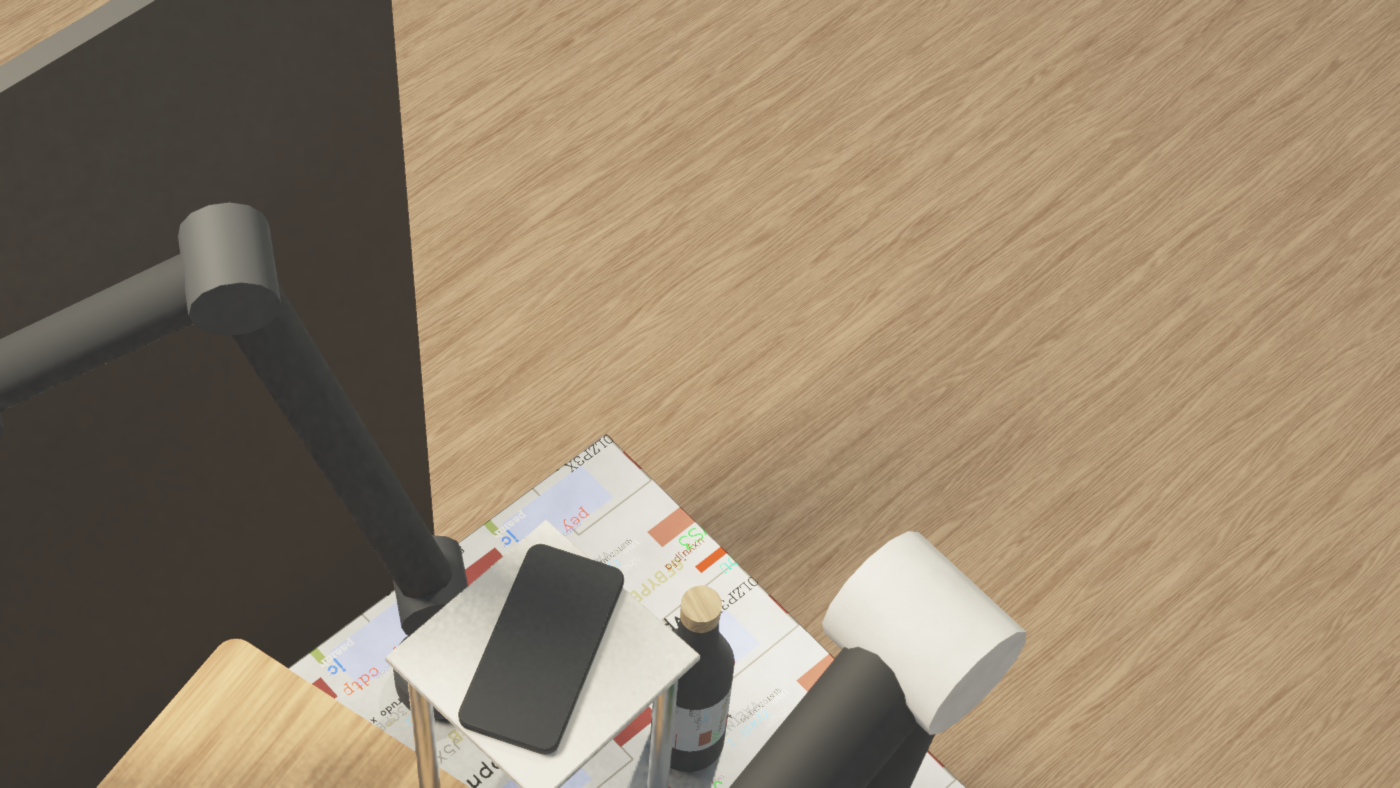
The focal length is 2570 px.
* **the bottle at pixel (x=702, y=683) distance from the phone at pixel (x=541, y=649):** 0.19 metres
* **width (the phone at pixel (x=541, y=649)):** 0.07 metres
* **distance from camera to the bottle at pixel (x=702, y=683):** 1.92 metres
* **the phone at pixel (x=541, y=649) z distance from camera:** 1.78 metres
